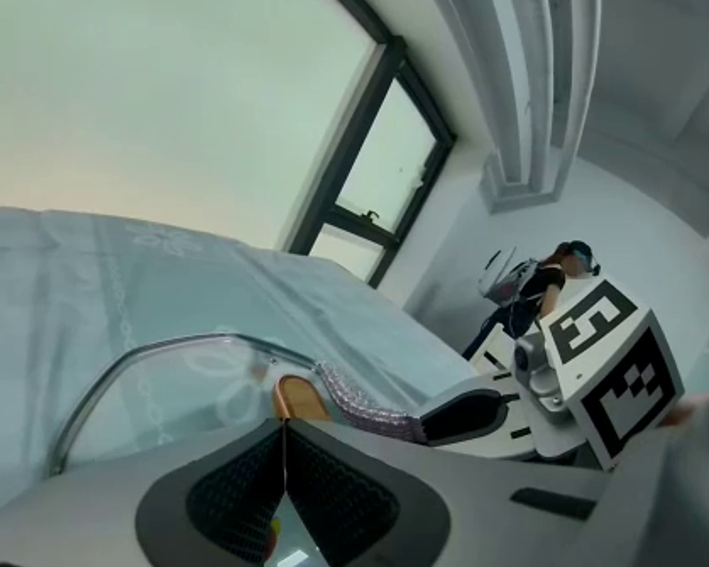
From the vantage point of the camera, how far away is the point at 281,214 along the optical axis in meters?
1.105

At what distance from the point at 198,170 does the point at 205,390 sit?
83.1cm

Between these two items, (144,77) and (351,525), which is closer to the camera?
(351,525)

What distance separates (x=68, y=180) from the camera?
1.350ft

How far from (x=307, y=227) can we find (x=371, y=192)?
0.507m

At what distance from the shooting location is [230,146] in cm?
77.4

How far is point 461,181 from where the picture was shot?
1718mm

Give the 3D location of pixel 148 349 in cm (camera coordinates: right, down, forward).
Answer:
(-19.3, 6.4, 18.6)

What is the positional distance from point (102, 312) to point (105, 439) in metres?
0.150

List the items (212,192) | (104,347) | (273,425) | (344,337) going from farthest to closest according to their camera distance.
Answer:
(212,192) → (344,337) → (104,347) → (273,425)

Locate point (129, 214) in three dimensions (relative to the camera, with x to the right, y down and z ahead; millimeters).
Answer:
(-716, -243, 609)

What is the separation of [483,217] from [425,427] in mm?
2440

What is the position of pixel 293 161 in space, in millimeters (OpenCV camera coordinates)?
(-238, -522, 1006)

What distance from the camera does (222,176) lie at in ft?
2.660

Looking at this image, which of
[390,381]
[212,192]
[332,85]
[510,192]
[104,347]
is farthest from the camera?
[510,192]

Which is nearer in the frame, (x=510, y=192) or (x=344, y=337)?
(x=344, y=337)

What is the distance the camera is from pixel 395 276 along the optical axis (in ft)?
6.263

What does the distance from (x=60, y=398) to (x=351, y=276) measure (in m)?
0.820

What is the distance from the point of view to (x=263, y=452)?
0.080 m

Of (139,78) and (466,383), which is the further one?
(139,78)

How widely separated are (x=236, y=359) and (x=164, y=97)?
2.704 ft

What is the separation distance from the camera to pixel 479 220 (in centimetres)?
224.0

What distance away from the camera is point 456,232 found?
73.69 inches
